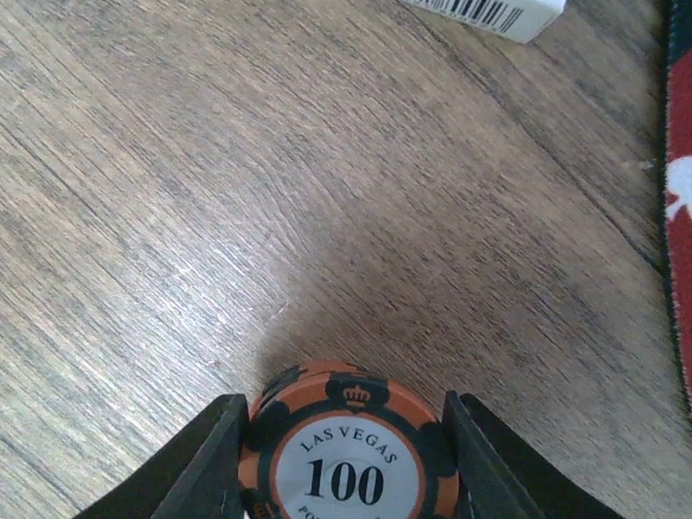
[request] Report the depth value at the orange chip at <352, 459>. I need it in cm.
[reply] 8.4cm, roughly.
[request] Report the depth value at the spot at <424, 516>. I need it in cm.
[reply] 8.4cm, roughly.
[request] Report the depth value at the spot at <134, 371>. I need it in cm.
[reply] 10.8cm, roughly.
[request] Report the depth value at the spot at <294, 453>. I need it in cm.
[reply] 8.4cm, roughly.
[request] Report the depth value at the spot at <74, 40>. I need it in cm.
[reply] 9.6cm, roughly.
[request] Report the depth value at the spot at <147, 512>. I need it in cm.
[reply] 5.3cm, roughly.
